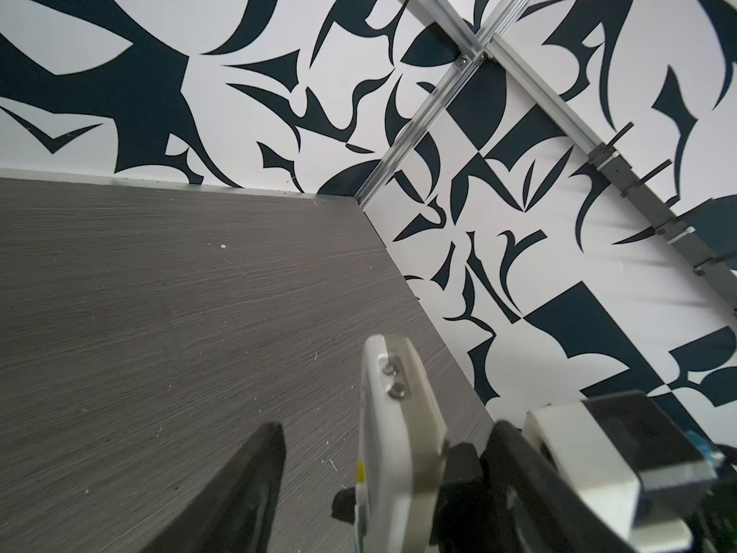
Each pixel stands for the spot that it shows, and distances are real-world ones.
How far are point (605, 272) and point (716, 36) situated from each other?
0.363m

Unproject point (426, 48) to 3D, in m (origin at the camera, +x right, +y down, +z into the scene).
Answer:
(0.113, -0.412, 0.578)

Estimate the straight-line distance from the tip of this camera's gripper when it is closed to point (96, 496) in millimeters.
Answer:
313

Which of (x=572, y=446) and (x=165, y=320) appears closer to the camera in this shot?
(x=572, y=446)

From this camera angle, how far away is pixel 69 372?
0.998 feet

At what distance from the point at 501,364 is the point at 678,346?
302 mm

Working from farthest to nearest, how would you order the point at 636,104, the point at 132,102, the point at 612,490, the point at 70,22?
the point at 636,104, the point at 132,102, the point at 70,22, the point at 612,490

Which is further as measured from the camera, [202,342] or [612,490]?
[202,342]

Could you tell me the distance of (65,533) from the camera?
0.255 metres

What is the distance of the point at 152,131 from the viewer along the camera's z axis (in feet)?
1.434

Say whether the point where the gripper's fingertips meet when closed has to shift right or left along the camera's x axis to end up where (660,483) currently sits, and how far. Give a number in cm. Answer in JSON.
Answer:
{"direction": "right", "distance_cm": 8.2}

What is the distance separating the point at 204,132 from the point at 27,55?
0.604ft

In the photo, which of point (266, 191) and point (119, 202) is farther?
point (266, 191)

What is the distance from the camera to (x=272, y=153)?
0.584 meters

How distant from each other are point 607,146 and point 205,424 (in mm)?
684

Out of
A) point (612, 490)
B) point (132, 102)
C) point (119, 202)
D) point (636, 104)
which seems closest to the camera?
point (612, 490)

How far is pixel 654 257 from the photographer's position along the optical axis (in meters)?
0.505

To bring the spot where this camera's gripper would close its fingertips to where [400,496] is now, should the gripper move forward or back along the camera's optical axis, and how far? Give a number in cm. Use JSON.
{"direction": "back", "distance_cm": 1.8}

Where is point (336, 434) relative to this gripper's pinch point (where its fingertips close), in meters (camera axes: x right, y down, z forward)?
(-0.045, 0.152, 0.333)

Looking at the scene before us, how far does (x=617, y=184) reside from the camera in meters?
0.501

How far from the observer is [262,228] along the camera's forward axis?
1.818ft

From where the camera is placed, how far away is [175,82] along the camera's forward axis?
40.4 centimetres

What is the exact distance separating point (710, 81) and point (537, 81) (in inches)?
9.63

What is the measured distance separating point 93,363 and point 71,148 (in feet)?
0.870

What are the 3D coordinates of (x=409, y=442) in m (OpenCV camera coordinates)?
(0.010, 0.038, 0.078)

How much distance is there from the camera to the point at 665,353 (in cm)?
51.4

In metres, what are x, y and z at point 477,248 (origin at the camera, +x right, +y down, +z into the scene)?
(0.250, -0.061, 0.691)
